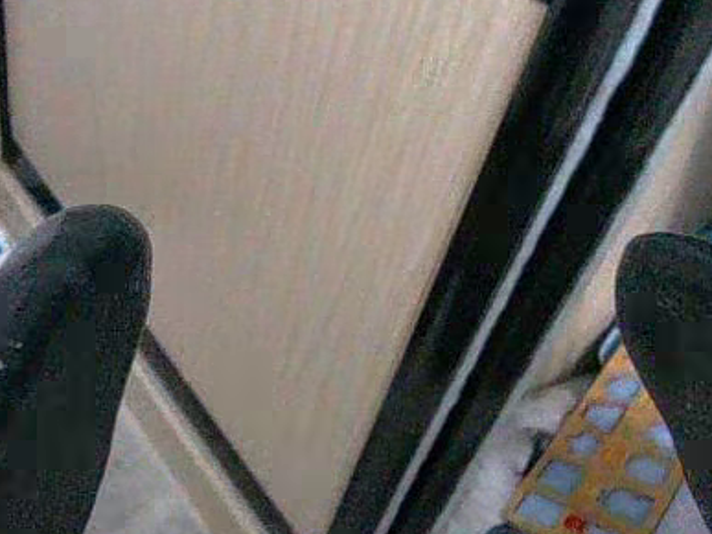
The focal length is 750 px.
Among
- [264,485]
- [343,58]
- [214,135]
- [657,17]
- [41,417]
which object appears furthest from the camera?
[264,485]

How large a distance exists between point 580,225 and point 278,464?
16.38 inches

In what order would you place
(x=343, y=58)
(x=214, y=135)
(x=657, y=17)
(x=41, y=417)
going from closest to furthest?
(x=41, y=417) → (x=657, y=17) → (x=343, y=58) → (x=214, y=135)

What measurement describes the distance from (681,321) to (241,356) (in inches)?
25.09

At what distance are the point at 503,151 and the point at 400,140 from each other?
0.077 metres

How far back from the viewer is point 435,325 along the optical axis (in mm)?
487

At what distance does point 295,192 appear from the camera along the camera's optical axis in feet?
1.819

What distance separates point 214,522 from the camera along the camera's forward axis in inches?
32.56

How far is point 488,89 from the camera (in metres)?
0.398

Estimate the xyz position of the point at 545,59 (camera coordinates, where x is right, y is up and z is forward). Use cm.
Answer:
(9.3, 10.2, 36.5)

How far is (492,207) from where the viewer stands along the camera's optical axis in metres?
0.422

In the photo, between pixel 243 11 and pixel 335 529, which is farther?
pixel 335 529

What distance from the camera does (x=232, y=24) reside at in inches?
21.37

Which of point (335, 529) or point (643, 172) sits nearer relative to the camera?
point (643, 172)

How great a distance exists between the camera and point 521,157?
397mm

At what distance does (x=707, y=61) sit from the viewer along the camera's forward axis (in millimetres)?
348

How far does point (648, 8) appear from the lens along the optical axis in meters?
0.329

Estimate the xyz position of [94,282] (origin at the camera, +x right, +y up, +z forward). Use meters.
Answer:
(-0.028, -0.002, 0.080)

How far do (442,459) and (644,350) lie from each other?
495 mm

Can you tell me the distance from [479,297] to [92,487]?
0.383 m

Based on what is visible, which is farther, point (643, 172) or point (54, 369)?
point (643, 172)

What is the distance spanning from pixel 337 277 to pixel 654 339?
458 millimetres

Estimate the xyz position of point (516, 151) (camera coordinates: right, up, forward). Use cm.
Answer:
(8.5, 6.1, 39.8)
